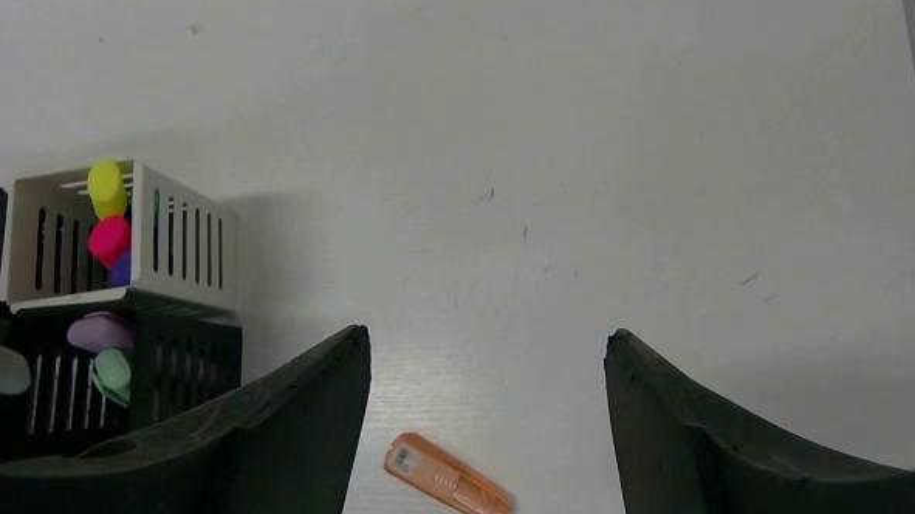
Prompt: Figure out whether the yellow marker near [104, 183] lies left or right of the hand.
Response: Left, as far as I can tell.

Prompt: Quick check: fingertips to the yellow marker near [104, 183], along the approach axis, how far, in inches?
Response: Something like 6.5 inches.

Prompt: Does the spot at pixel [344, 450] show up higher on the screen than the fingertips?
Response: No.

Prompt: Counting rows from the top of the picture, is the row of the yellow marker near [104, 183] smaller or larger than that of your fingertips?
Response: The row number is smaller for the yellow marker near [104, 183].

